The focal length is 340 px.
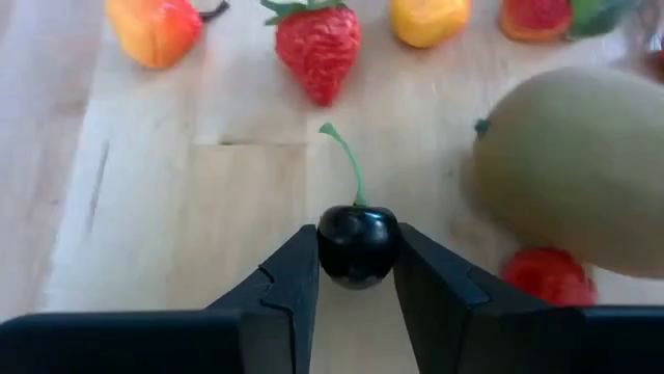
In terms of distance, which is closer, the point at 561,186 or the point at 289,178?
the point at 561,186

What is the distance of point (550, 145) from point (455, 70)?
64mm

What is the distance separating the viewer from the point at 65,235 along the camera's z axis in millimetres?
120

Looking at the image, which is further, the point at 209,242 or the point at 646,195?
the point at 209,242

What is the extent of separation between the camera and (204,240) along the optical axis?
0.391 feet

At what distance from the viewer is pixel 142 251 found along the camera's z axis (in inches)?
4.66

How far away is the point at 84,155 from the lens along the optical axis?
12.9 centimetres

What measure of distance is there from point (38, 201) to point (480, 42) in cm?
18.5

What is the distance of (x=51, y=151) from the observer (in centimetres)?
13.0

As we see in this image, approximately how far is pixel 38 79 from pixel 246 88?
8.7cm

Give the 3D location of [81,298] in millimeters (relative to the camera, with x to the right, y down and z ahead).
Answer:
(-84, 38, 114)

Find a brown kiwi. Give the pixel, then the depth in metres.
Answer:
(573,166), 0.084 metres

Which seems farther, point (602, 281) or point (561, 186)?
point (602, 281)

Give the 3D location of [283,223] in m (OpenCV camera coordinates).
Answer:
(-0.016, 0.013, 0.121)

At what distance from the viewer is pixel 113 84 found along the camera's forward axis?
0.138 meters

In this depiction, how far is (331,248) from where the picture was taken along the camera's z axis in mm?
96

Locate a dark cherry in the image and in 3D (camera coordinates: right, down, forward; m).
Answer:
[356,243], at (0.008, 0.016, 0.094)

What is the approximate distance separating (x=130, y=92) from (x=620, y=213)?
0.168 m

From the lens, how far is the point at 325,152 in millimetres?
128
